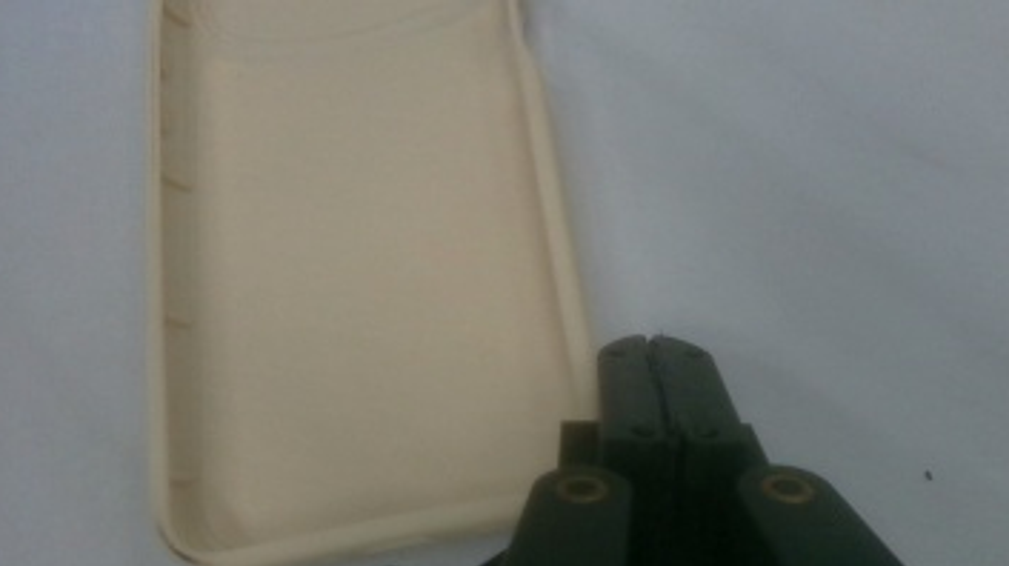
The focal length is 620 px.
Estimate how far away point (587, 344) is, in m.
0.12
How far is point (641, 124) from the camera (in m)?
0.13
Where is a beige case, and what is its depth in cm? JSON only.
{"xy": [370, 350], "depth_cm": 12.3}
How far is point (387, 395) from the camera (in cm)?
12.0
